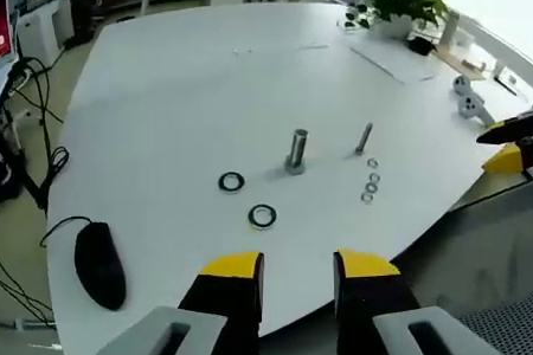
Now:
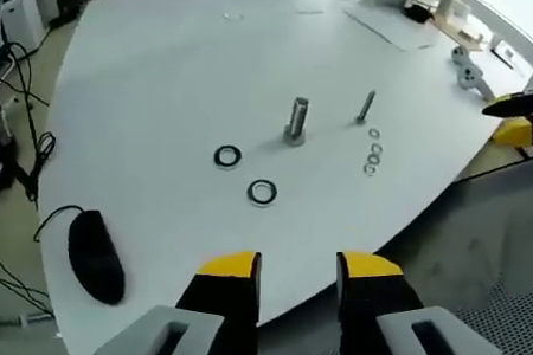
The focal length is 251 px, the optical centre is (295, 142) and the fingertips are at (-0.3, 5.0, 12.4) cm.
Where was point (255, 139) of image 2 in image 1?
[257, 166]
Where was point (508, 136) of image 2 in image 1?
[500, 164]
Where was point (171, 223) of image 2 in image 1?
[174, 239]
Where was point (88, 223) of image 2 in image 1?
[95, 233]
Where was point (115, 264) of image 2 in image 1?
[119, 272]
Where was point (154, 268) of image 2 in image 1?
[156, 278]
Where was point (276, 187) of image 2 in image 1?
[276, 212]
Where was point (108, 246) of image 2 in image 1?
[113, 256]
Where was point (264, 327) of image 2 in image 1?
[266, 339]
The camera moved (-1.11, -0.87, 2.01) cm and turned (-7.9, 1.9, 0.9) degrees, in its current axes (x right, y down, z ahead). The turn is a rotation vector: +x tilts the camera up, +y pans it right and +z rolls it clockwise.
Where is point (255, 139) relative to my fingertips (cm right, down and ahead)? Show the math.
Same point in image 1: (257, 166)
Lens distortion: small
With the camera's turn undone = (257, 166) rotated by (7.9, -1.9, -0.9) degrees = (249, 132)
Parallax in y = 132 - 139 = -7 px, too small to triangulate
Estimated depth: about 34.2 cm
Right of the camera = (x - centre x) * depth / focal length = (255 - 295) * 34.2 / 251 = -5.5 cm
Down from the camera = (y - centre y) * depth / focal length = (139 - 142) * 34.2 / 251 = -0.4 cm
From the fingertips = (right, down, depth) - fingertips = (-5.5, -0.4, 34.2) - (-0.3, 5.0, 12.4) = (-5.2, -5.4, 21.8) cm
If I closed now, would that point be between the fingertips? no
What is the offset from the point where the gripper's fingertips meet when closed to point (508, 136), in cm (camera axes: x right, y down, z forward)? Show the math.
Same point in image 1: (500, 164)
Lens distortion: too large to triangulate
Estimated depth: about 20.1 cm
Right of the camera: about 23.4 cm
Down from the camera: about -0.6 cm
From the fingertips = (right, down, depth) - fingertips = (23.4, -0.6, 20.1) - (-0.3, 5.0, 12.4) = (23.7, -5.6, 7.7) cm
If I closed now, would that point be between the fingertips? no
